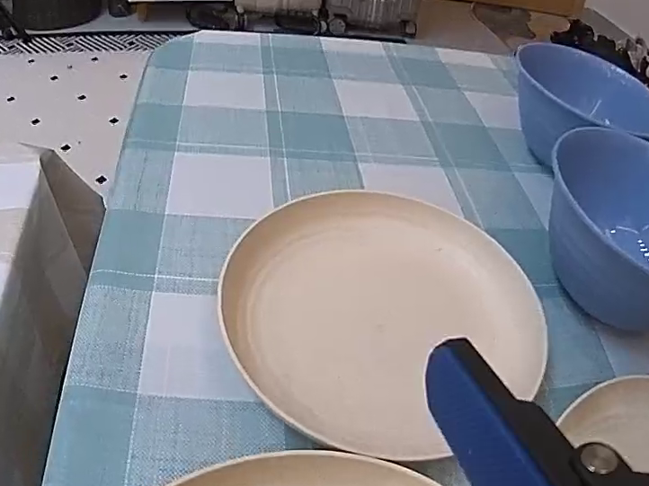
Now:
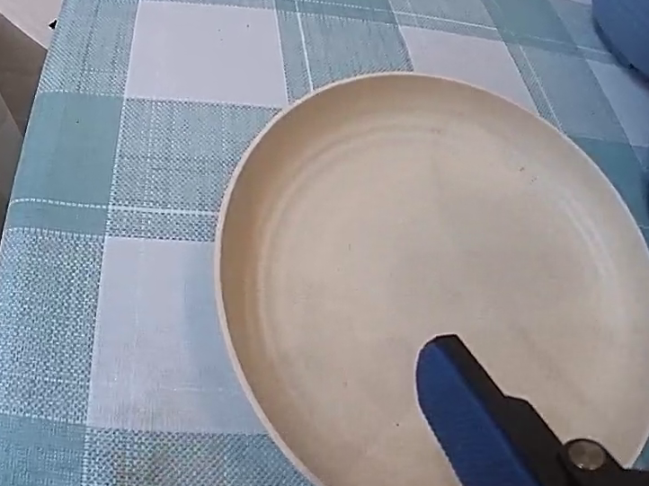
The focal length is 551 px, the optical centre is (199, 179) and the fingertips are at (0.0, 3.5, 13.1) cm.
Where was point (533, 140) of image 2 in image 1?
[447, 229]
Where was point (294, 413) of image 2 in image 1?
[279, 389]
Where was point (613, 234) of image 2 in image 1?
[510, 292]
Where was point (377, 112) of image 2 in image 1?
[331, 216]
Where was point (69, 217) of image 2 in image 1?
[130, 281]
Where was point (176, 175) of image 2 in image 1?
[198, 259]
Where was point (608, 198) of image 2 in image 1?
[508, 267]
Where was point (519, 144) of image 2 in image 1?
[438, 233]
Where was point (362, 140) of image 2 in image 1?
[321, 234]
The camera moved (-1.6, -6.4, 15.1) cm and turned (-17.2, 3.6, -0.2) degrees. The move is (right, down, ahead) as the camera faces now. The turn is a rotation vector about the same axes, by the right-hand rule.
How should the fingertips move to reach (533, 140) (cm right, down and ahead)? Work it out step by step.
Match in image 1: (447, 229)
Lens distortion: too large to triangulate
Depth ≈ 28.2 cm
Right of the camera ≈ 19.8 cm
Down from the camera ≈ -2.3 cm
Offset = (right, down, depth) - fingertips = (19.8, -2.3, 28.2) - (0.0, 3.5, 13.1) = (19.8, -5.8, 15.1) cm
Between the fingers? no
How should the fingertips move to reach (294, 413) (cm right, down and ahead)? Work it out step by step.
Match in image 1: (279, 389)
Lens distortion: significant, but it mostly cancels in the depth
Without the rotation = (279, 389) rotated by (17.2, -3.6, 0.2) degrees = (239, 214)
Parallax in y = 214 - 413 = -199 px
Pixels from centre = 214 - 179 = 35 px
Depth = (focal length × move down - pixels from centre × move ahead) / parallax = (551 × (-6.4) - 35 × 15.1) / (-199) = (-3526.4 - 528.5) / (-199) = -4054.9 / (-199) = 20.4 cm
Right of the camera ≈ 3.8 cm
Down from the camera ≈ 9.4 cm
Offset = (right, down, depth) - fingertips = (3.8, 9.4, 20.4) - (0.0, 3.5, 13.1) = (3.8, 5.9, 7.3) cm
Between the fingers? no
